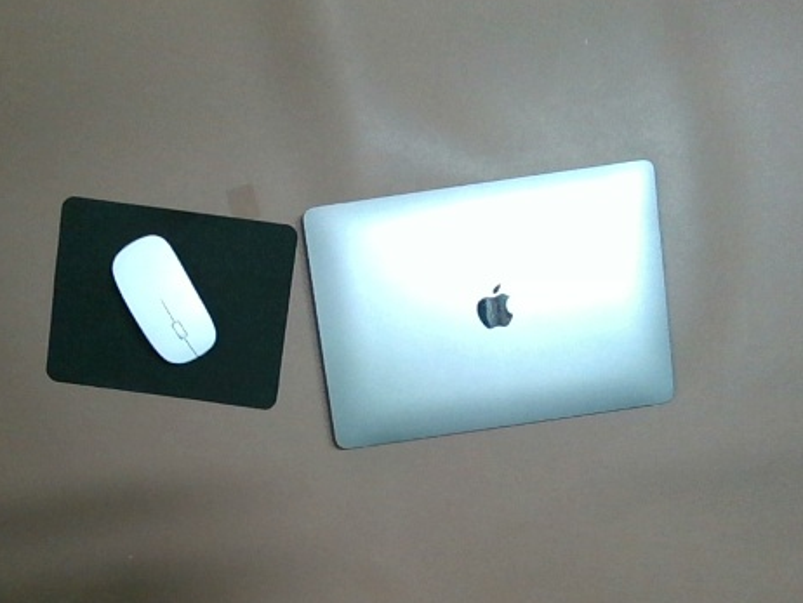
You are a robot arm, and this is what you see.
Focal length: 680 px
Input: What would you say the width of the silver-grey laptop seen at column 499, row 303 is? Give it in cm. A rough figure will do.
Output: I'd estimate 21 centimeters.
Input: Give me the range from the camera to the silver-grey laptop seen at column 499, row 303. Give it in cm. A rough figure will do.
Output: The camera is 58 centimeters from the silver-grey laptop seen at column 499, row 303.
